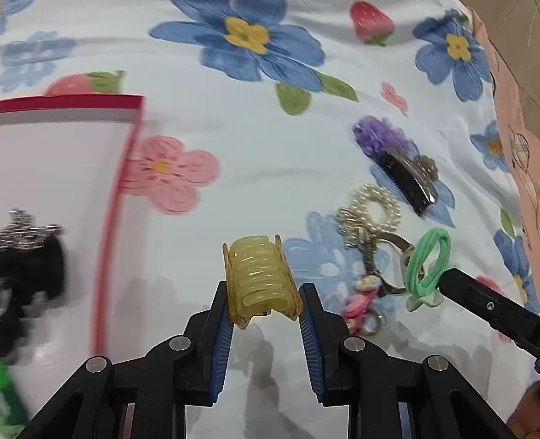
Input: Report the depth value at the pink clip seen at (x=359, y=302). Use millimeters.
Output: I'd estimate 195mm.
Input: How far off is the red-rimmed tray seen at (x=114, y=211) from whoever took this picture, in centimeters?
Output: Roughly 15.6cm from the viewpoint.
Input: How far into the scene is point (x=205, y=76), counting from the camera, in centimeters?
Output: Roughly 28.8cm from the viewpoint.
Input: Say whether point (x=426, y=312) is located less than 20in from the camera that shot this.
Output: Yes
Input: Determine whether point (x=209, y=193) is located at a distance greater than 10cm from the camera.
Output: Yes
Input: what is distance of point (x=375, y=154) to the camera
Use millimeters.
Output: Looks like 332mm.
